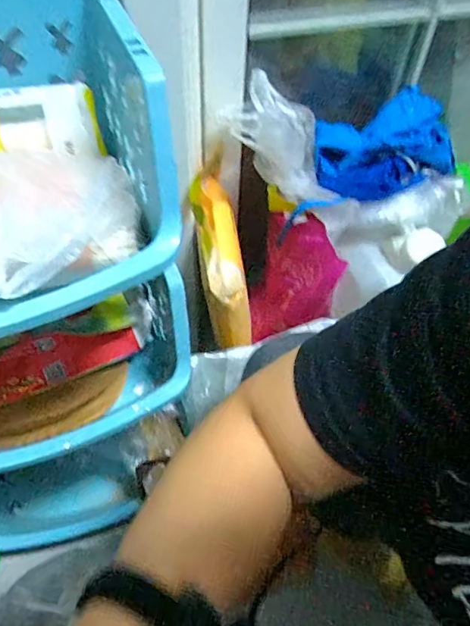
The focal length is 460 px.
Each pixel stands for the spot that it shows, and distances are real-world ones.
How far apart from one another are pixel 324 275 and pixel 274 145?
0.21 meters

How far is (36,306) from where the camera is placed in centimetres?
33.4

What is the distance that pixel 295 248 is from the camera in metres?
0.74

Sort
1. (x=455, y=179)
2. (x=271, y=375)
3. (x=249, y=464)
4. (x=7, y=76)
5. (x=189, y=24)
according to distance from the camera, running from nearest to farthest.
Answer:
(x=249, y=464) → (x=271, y=375) → (x=7, y=76) → (x=189, y=24) → (x=455, y=179)

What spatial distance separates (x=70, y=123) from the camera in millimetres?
453

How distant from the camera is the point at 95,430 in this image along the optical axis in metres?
0.50

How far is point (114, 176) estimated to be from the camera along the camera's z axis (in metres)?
0.43

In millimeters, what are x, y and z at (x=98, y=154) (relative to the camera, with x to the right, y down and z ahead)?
(-135, -156, 446)

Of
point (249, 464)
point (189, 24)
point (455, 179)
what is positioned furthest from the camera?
point (455, 179)

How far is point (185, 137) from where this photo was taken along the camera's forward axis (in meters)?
0.70

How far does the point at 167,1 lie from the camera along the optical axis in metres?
0.58

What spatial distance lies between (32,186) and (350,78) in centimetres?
61.5

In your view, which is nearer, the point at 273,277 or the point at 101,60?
the point at 101,60

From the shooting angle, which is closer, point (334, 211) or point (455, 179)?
point (334, 211)

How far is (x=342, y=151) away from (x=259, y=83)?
178 mm

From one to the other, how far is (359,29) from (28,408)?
68.2 centimetres

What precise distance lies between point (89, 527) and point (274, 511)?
0.55m

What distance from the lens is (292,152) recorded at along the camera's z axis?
0.66 metres

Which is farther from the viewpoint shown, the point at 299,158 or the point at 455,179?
the point at 455,179

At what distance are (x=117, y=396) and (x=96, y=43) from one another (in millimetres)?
416

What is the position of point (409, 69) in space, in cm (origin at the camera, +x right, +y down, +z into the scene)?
(29.8, -41.7, 79.5)

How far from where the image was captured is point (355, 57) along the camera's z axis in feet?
2.39

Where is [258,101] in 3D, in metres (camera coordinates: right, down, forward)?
(0.030, -0.270, 0.586)
